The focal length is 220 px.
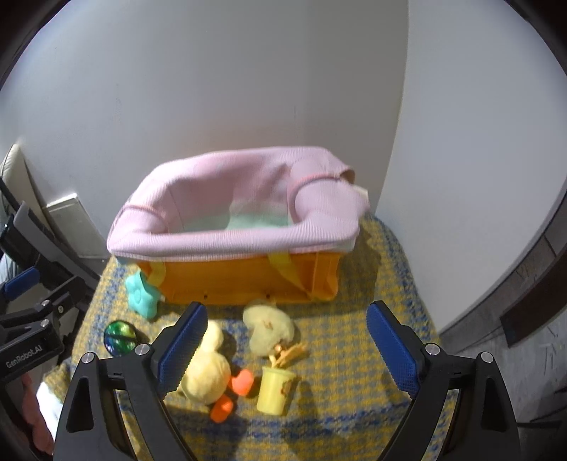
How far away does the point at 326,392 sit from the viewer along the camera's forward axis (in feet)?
0.73

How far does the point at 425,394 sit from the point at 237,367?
0.831 ft

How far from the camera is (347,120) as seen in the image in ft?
1.18

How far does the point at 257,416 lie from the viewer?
0.651ft

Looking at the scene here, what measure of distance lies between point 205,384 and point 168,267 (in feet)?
0.48

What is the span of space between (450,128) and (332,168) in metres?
0.20

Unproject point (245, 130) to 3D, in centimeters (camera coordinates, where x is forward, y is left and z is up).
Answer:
(37.3, 8.0, 21.0)

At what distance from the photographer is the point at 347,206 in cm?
22.9

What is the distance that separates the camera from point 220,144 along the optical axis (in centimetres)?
39.0

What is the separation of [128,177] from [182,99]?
0.812ft

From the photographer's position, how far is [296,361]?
0.827 ft

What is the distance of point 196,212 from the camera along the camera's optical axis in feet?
1.12

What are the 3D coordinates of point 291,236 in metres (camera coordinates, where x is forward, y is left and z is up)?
(0.201, -0.003, 0.005)

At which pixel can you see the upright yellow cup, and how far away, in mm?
[273,390], 208 mm

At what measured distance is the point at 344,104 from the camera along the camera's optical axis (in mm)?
336

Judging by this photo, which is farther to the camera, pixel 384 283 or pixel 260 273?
pixel 384 283

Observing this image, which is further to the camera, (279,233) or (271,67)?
(271,67)
